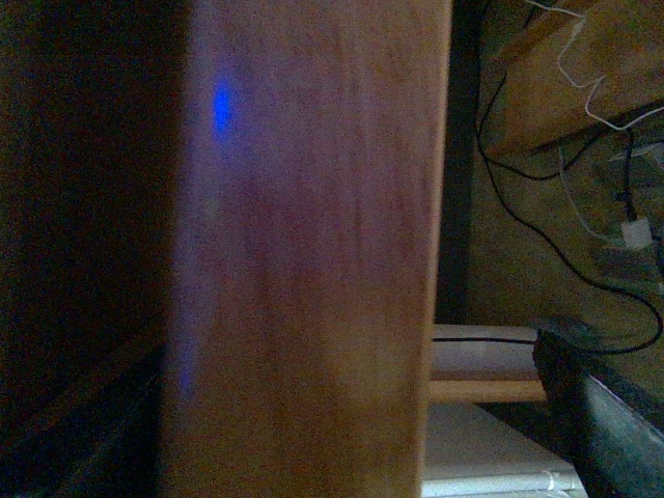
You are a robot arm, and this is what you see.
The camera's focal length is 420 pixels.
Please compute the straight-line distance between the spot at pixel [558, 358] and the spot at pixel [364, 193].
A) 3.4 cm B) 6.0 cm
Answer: B
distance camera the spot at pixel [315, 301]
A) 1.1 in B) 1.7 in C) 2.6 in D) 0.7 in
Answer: C
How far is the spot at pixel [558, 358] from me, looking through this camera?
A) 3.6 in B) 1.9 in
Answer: A
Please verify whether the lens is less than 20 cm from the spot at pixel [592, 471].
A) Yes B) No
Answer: A
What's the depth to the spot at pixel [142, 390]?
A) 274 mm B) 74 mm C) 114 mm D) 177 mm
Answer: B
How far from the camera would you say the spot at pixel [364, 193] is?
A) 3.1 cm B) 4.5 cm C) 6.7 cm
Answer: C
